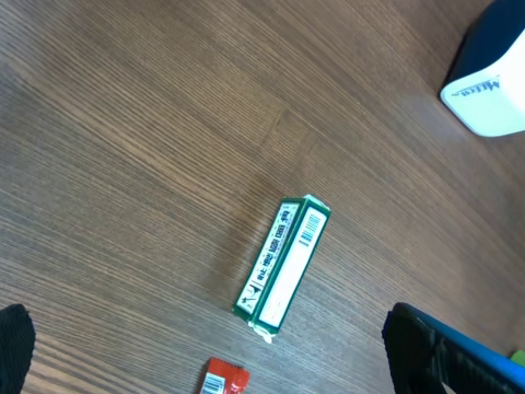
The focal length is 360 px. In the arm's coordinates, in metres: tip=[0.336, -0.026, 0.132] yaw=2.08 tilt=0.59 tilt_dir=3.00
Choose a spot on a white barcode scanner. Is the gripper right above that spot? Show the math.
White barcode scanner: pixel (500, 93)
Spot straight below the gripper: (123, 248)
Gap right in the picture ≈ 0.316 m
Gap up in the picture ≈ 0.128 m
Picture right, in the arm's axes = (cos(yaw), sin(yaw)) = (cos(2.08), sin(2.08)) = (-0.487, 0.873)
Picture up, in the arm's axes = (-sin(yaw), cos(yaw)) = (-0.873, -0.487)
Move = gap right × picture right + gap up × picture up = 0.316 × (-0.487, 0.873) + 0.128 × (-0.873, -0.487) = (-0.266, 0.214) m
Goal = tip + move = (0.336, -0.026) + (-0.266, 0.214) = (0.070, 0.188) m
Distance to move = √((-0.266)² + 0.214²) = 0.341 m
Lined up (within 0.02 m)? 0.341 ≥ 0.02, so no
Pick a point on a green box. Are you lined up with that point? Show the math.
Green box: pixel (267, 294)
Spot straight below the gripper: (123, 248)
Gap right in the picture ≈ 0.090 m
Gap up in the picture ≈ -0.030 m
Picture right, in the arm's axes = (cos(yaw), sin(yaw)) = (cos(2.08), sin(2.08)) = (-0.487, 0.873)
Picture up, in the arm's axes = (-sin(yaw), cos(yaw)) = (-0.873, -0.487)
Move = gap right × picture right + gap up × picture up = 0.090 × (-0.487, 0.873) + (-0.030) × (-0.873, -0.487) = (-0.018, 0.093) m
Goal = tip + move = (0.336, -0.026) + (-0.018, 0.093) = (0.318, 0.067) m
Distance to move = √((-0.018)² + 0.093²) = 0.095 m
Lined up (within 0.02 m)? 0.095 ≥ 0.02, so no
